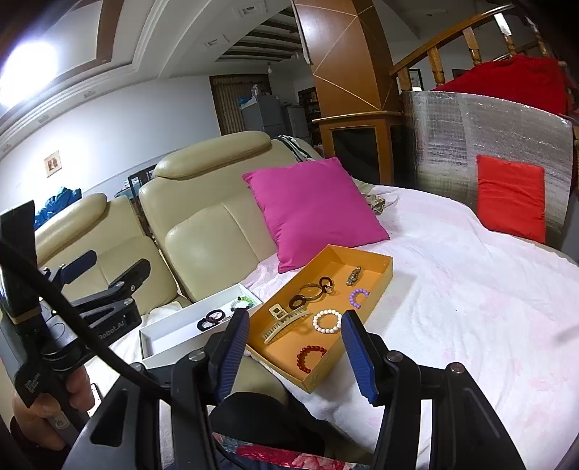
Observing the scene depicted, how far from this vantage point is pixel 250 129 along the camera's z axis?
409.0 centimetres

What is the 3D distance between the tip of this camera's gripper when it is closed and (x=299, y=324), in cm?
37.0

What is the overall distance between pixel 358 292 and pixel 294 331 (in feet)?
0.580

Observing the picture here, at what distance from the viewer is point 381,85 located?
0.797 m

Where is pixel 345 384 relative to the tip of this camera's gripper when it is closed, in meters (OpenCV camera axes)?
(0.094, 0.200, 0.217)

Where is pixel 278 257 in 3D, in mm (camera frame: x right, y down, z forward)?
(-45, 10, 683)

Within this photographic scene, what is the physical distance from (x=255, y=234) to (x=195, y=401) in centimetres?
66.8

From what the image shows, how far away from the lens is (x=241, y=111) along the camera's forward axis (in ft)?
13.043

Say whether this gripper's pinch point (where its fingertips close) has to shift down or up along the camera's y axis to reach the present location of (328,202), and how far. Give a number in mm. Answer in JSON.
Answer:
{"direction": "up", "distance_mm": 199}

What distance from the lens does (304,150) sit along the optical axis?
41.29 inches

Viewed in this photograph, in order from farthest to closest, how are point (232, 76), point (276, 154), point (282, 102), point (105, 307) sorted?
point (282, 102)
point (232, 76)
point (276, 154)
point (105, 307)

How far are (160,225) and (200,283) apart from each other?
262 mm

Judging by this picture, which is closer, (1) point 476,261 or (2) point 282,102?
(1) point 476,261

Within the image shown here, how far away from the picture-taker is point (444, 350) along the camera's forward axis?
12.56 inches

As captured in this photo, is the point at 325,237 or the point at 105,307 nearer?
the point at 105,307

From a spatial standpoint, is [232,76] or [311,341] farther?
[232,76]

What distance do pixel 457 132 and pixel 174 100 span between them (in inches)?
171.37

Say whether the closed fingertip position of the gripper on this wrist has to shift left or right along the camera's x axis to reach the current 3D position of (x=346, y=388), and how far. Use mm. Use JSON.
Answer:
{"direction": "right", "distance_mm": 95}

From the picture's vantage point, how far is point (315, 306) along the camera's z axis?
0.515 meters

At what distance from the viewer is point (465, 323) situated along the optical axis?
0.353 meters

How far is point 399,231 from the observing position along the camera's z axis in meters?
0.763

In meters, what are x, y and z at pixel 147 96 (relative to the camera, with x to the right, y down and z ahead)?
(-2.587, -2.815, 2.553)

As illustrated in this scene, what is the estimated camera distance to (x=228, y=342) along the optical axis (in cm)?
9.1

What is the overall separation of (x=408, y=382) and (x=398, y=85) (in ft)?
4.689

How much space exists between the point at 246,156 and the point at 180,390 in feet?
3.021

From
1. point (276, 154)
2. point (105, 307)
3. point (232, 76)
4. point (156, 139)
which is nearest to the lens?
point (105, 307)

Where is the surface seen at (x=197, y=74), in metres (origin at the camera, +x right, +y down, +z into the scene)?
(-1.890, -3.548, 3.002)
